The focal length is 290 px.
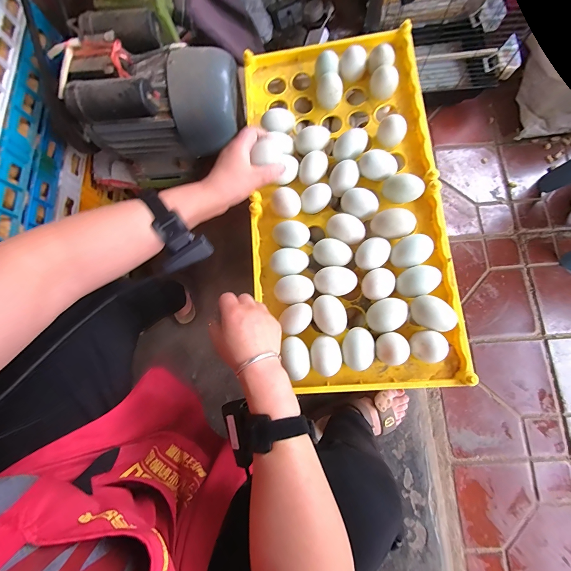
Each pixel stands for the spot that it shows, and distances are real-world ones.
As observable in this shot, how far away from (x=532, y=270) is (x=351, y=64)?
801mm

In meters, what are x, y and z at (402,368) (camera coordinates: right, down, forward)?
(0.167, 0.119, 0.416)

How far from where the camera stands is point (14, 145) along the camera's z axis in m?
0.510

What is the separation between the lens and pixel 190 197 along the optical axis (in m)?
0.367

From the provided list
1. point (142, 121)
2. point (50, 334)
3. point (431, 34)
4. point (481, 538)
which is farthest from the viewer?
point (431, 34)

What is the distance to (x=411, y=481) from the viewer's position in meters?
0.705

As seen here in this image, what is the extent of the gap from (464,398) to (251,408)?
28.62 inches

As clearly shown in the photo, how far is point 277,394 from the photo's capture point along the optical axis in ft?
1.045

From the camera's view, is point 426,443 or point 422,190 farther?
point 426,443

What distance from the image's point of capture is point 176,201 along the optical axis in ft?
1.173

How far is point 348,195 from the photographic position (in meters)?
0.449

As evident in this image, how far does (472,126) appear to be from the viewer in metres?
0.987

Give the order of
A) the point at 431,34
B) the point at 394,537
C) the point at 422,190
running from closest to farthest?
the point at 394,537 < the point at 422,190 < the point at 431,34

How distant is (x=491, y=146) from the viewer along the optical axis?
0.970 m

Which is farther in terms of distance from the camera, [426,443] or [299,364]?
[426,443]

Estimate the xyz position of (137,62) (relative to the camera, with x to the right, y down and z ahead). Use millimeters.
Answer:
(-242, -366, 479)

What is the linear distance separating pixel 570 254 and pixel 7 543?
1.218m

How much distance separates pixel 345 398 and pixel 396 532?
0.405 meters

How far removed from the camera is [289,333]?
423 mm

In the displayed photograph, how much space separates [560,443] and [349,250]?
86.8 centimetres

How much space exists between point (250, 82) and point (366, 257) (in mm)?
402

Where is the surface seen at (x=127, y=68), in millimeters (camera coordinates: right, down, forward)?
(-252, -346, 466)

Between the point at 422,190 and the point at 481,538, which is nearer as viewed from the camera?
the point at 422,190
